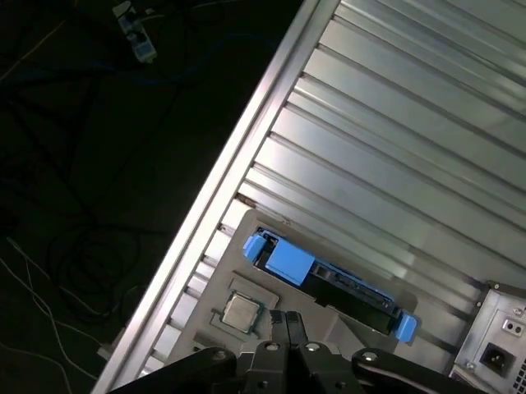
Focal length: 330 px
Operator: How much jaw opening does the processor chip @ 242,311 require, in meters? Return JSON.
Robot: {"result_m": 0.03}
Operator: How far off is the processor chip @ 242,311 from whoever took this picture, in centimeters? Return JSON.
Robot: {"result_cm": 34}
